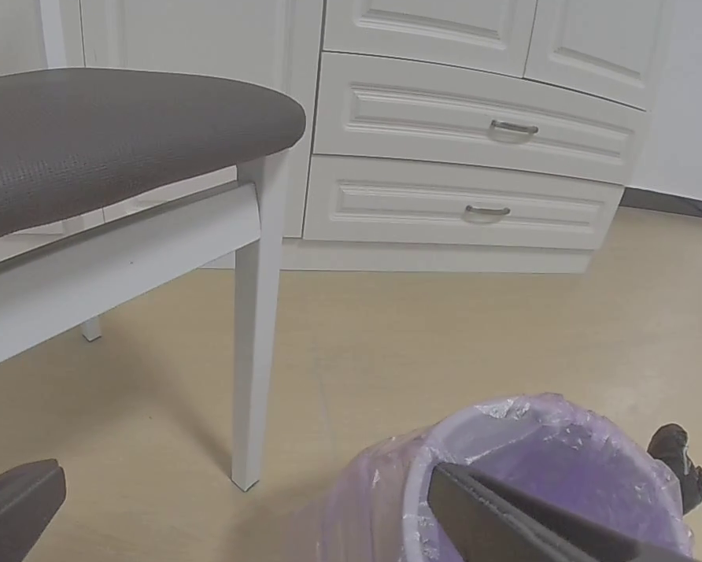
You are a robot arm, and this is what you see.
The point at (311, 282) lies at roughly 0.86 metres from the camera.
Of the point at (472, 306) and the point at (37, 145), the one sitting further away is the point at (472, 306).
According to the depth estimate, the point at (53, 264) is 0.14 metres from the camera.
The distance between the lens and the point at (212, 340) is 0.66 metres.
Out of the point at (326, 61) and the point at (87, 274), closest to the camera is the point at (87, 274).
